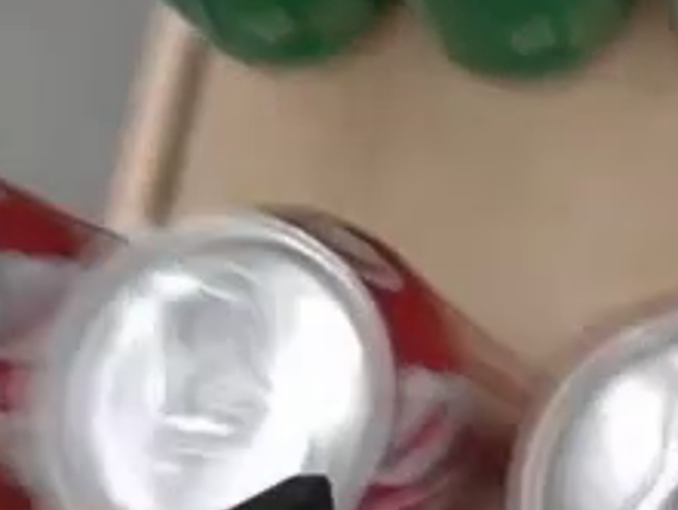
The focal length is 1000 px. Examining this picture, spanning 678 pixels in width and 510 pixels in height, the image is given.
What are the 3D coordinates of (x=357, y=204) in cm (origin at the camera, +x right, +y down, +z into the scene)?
(0.6, -1.3, 27.5)

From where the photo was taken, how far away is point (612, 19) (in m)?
0.25

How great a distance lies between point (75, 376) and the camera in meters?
0.14

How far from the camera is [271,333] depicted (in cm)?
13.6

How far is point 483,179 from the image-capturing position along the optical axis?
0.871ft

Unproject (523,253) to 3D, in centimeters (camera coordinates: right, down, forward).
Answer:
(4.8, -0.1, 25.5)

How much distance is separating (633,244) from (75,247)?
0.14 meters

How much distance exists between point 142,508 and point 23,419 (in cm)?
3.1

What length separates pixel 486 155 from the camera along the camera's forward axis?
0.27 meters

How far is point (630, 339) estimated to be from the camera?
0.12m

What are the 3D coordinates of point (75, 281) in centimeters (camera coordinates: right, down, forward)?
(-3.8, 0.4, 16.0)

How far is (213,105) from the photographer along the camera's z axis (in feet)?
0.98

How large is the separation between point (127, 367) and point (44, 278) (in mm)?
26

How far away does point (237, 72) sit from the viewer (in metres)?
0.30

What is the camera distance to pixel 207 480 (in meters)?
0.13

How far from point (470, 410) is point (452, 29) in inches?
4.94
